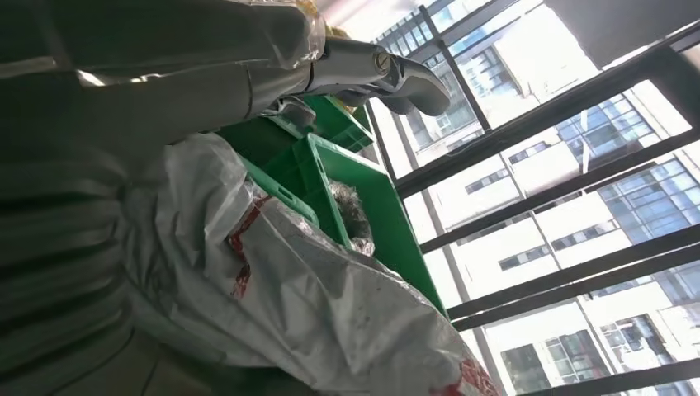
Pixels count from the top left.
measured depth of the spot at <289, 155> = 55.2 centimeters
